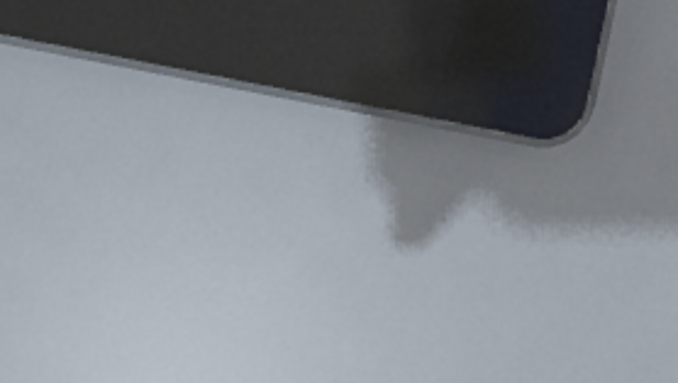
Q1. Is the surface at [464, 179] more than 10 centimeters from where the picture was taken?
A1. Yes.

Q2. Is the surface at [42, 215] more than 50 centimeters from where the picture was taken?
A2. No.

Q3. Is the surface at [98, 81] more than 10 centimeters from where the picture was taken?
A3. Yes.

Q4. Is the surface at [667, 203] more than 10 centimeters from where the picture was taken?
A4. Yes.

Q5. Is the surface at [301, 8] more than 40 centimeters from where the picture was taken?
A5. No.

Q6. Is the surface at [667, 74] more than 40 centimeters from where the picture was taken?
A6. No.

